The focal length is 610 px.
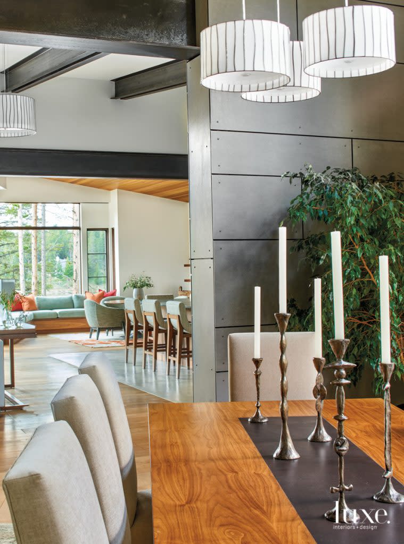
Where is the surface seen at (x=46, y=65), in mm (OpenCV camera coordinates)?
(-1623, -2160, 6359)

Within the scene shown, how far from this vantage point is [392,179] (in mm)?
4422

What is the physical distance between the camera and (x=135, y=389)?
681 cm

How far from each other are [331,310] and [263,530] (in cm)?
252

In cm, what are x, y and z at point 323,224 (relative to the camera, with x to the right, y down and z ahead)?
(92, -36, 460)

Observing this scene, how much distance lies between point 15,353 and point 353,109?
7311 millimetres

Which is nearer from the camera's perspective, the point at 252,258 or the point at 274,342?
the point at 274,342

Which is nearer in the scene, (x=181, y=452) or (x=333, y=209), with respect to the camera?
(x=181, y=452)

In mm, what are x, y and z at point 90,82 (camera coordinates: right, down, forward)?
(-1409, -2404, 7715)

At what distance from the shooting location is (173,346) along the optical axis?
8469 millimetres

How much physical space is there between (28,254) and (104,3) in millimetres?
11087

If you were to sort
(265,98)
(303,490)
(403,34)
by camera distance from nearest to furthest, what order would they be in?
(303,490) < (265,98) < (403,34)

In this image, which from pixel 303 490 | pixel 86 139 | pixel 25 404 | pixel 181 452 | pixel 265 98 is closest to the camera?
pixel 303 490

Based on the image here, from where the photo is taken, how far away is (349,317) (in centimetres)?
382

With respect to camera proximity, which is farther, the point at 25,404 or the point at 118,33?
the point at 25,404

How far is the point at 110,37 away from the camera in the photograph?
4188mm

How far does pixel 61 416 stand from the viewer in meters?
1.43

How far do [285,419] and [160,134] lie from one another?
263 inches

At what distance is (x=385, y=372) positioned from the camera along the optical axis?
52.3 inches

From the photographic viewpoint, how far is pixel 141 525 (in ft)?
6.60

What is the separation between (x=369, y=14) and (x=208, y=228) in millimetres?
2347

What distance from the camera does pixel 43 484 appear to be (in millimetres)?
877

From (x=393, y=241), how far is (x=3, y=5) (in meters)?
2.92
